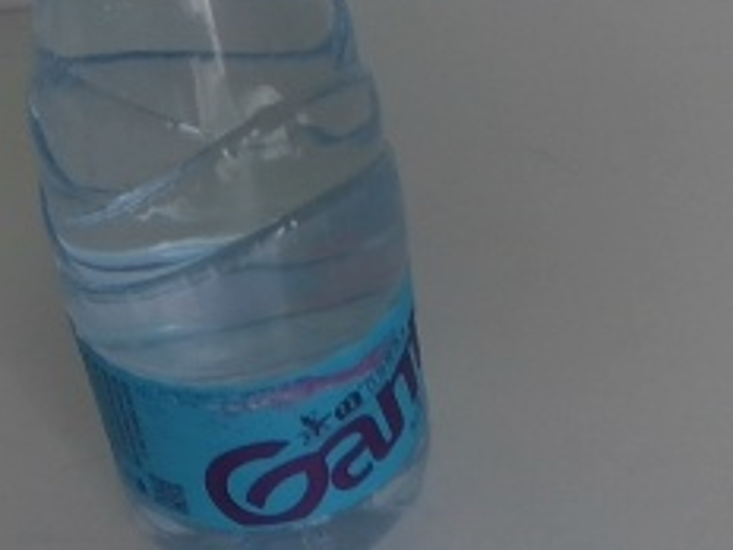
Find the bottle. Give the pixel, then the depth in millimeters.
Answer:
(225, 188), 240 millimeters

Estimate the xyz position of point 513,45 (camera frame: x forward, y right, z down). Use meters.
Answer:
(0.455, 0.046, -0.072)

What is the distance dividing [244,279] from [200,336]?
0.01 metres

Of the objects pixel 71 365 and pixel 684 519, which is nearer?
pixel 684 519

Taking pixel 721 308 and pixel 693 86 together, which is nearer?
pixel 721 308

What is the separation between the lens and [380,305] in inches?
10.23

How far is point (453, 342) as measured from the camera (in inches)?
13.71

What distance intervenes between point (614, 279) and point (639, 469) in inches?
2.50

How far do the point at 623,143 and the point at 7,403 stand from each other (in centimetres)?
18.4

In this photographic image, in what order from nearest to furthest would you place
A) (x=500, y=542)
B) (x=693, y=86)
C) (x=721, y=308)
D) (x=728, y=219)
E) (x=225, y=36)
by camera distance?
(x=225, y=36)
(x=500, y=542)
(x=721, y=308)
(x=728, y=219)
(x=693, y=86)

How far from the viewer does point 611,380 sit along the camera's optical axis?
0.33m

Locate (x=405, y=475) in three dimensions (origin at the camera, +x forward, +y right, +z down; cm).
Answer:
(28.8, 0.8, 4.0)

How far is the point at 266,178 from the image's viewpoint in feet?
0.79

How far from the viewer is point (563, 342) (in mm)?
345

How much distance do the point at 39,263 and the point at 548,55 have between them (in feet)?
0.56

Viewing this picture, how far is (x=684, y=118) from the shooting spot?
0.41 meters

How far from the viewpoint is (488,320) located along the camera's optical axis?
353 millimetres

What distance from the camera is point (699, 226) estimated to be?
37.5 centimetres
